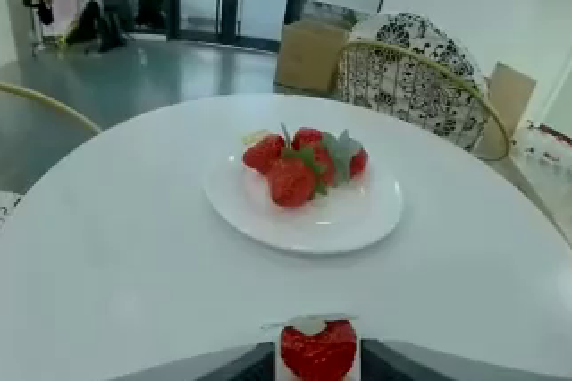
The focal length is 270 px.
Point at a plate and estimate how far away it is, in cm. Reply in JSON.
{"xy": [349, 235], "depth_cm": 17.1}
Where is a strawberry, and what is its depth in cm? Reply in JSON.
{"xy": [317, 360], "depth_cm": 9.6}
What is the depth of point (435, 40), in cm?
42.6
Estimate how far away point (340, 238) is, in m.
0.167
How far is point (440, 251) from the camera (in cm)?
18.5
